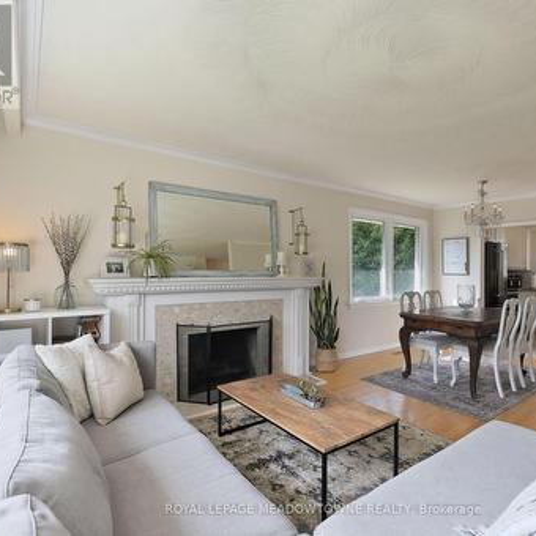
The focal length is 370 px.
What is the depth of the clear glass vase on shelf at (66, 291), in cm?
280.7
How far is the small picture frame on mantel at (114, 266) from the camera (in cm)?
302.5
